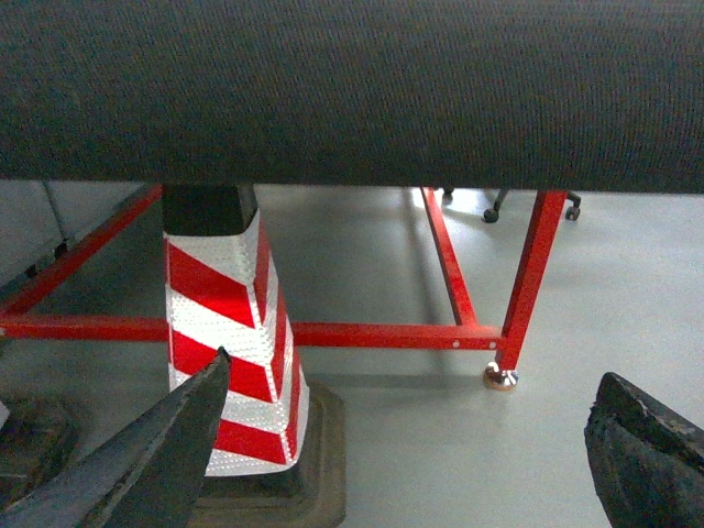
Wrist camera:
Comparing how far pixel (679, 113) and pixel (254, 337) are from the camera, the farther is pixel (254, 337).
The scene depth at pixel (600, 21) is 0.12 meters.
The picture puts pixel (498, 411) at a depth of 0.97 meters.
